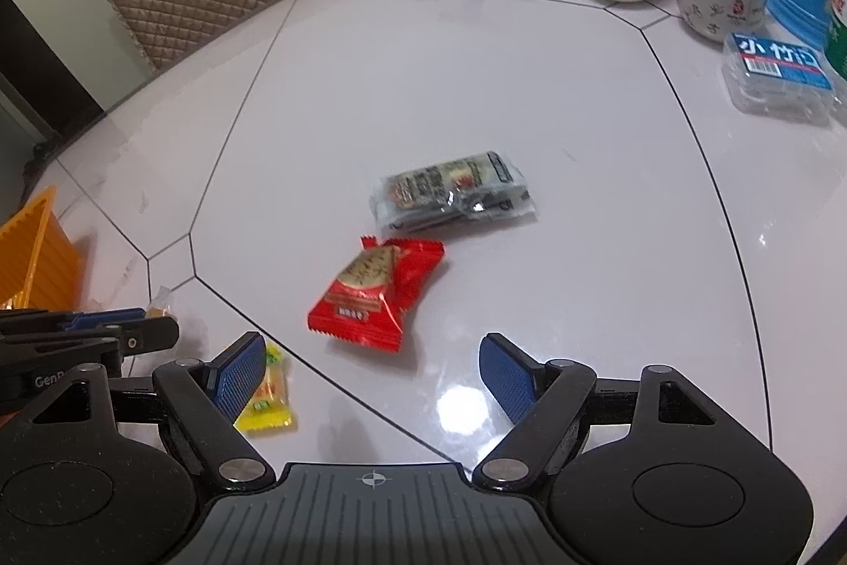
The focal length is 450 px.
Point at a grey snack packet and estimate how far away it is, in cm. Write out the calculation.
Position in the image: (451, 192)
Edge pixels: (373, 215), (524, 179)
Apparent size = √((524 − 373)² + (215 − 179)²) = 155 px
Physical size ≈ 8.6 cm
Depth = focal length × physical size / apparent size = 450 × 8.6 / 155 = 25.0 cm
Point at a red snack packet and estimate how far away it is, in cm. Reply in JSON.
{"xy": [377, 291], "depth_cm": 21.1}
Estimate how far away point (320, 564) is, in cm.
4.1
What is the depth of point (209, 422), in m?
0.070
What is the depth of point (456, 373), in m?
0.209
